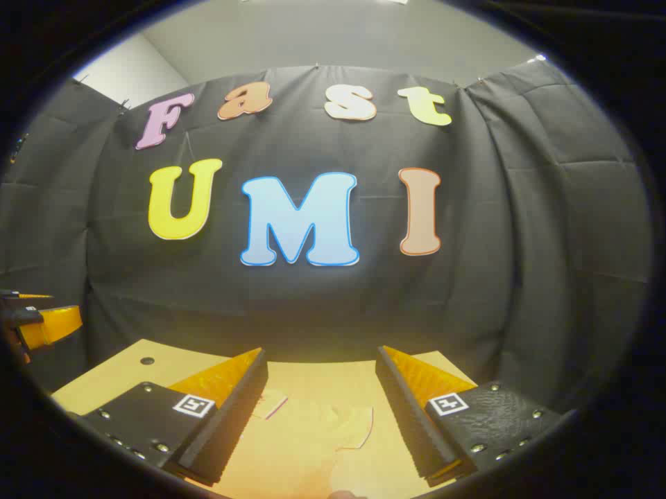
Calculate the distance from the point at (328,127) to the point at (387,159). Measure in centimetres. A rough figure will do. 26
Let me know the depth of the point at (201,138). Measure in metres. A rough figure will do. 0.66
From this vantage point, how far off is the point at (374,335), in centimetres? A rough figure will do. 65
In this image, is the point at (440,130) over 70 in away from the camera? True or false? false
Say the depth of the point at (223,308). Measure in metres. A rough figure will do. 0.60
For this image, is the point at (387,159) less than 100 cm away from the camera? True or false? true
